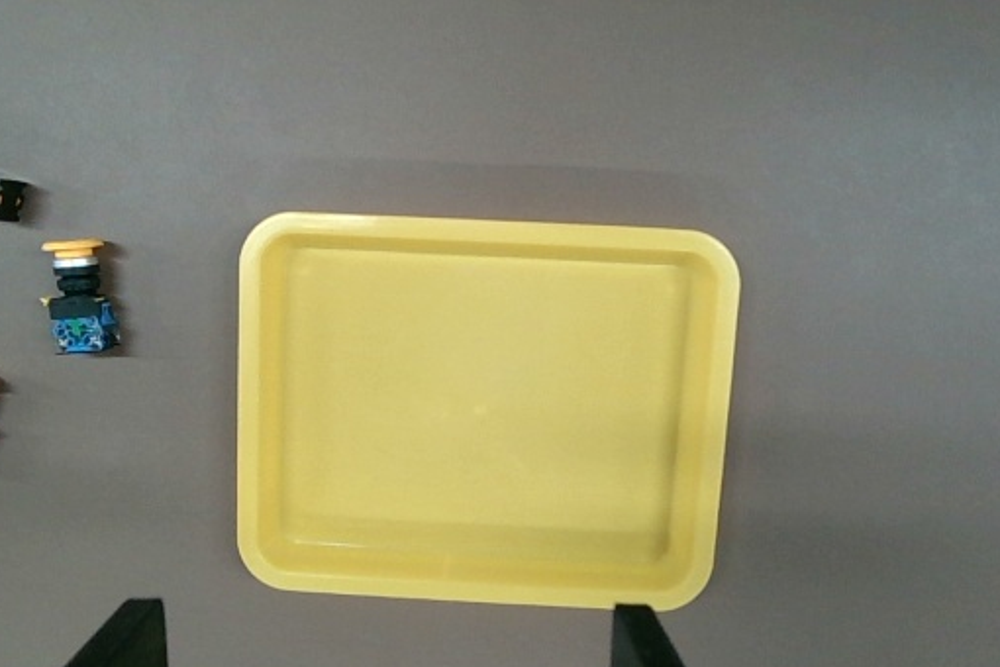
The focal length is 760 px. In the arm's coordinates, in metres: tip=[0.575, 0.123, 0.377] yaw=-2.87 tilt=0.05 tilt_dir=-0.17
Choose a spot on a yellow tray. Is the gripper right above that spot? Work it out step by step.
Yellow tray: pixel (485, 403)
Going straight down, the gripper lands at: (453, 380)
Gap right in the image ~ 0.022 m
Gap up in the image ~ -0.017 m
Image right, in the arm's axes = (cos(yaw), sin(yaw)) = (cos(-2.87), sin(-2.87)) = (-0.963, -0.268)
Image up, in the arm's axes = (-sin(yaw), cos(yaw)) = (0.268, -0.963)
Move = gap right * image right + gap up * image up = 0.022 * (-0.963, -0.268) + (-0.017) * (0.268, -0.963) = (-0.026, 0.010) m
Target = tip + move = (0.575, 0.123) + (-0.026, 0.010) = (0.549, 0.133) m
Length of the move = sqrt((-0.026)**2 + 0.010**2) = 0.028 m
Lined up (within 0.02 m)? 0.028 >= 0.02, so no
